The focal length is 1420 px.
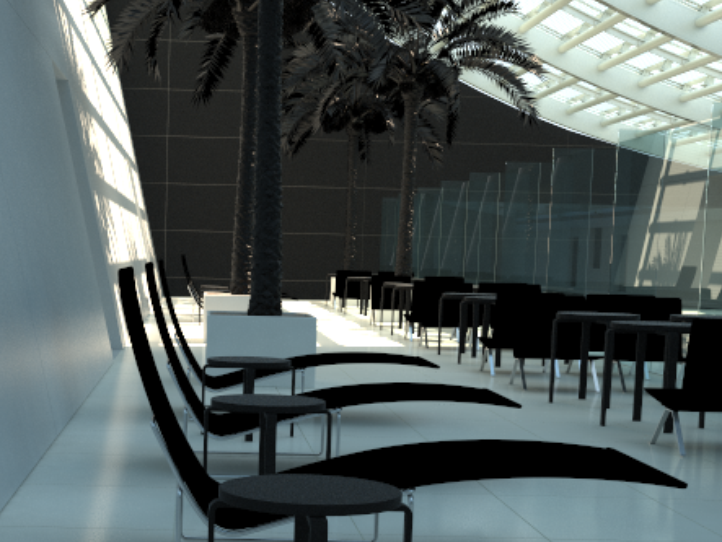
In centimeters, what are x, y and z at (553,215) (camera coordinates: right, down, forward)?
(245, -68, 1897)

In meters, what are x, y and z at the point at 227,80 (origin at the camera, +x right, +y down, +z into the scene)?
(-3.55, -4.97, 37.92)

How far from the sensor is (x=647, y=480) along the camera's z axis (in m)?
5.13

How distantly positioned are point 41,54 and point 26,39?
1.29 meters

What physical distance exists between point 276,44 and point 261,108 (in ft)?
1.94

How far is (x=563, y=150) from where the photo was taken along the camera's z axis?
19.0m

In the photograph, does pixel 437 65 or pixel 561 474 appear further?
pixel 437 65

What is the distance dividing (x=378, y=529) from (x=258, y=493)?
2.28 m

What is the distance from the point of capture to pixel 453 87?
82.3ft

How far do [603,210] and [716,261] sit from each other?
5.08m

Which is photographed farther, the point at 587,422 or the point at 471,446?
the point at 587,422

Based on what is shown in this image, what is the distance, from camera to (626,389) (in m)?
13.9

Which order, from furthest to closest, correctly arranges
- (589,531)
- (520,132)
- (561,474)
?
1. (520,132)
2. (589,531)
3. (561,474)

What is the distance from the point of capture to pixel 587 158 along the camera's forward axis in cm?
1901

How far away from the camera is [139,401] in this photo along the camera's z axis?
11.3 meters

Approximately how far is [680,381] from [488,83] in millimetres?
23819

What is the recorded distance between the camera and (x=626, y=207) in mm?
16155

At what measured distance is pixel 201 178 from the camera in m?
37.9

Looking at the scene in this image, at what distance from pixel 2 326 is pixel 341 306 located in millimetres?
23012

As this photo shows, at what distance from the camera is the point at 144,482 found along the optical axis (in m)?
7.34

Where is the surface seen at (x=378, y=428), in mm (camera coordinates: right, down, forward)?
(125, 1121, 10078)

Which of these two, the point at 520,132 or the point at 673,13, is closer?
the point at 673,13

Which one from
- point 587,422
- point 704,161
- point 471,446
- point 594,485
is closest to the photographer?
point 471,446
